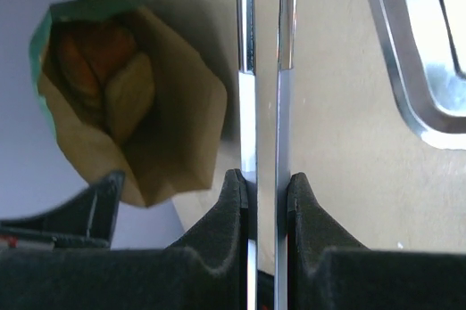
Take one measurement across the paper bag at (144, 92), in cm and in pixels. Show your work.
Physical size ≈ 18.0 cm
Endpoints: (48, 121), (212, 72)
Apparent size = √((212 − 48)² + (121 − 72)²) = 171 px
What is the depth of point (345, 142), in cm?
33.3
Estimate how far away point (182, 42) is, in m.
0.47
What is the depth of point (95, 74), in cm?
58.3
